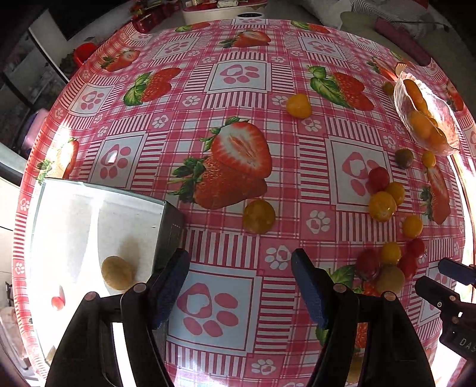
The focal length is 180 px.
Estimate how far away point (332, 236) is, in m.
0.127
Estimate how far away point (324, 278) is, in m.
0.080
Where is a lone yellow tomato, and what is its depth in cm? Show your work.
Location: (258, 215)
Endpoints: (256, 234), (262, 199)
Size in pixels = √((262 - 256)² + (234 - 199)²) = 36 px
True size ≈ 2.4 cm
Distance = focal length · true size / size in pixels = 180 · 2.4 / 36 = 12.0 cm
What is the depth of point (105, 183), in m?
0.157
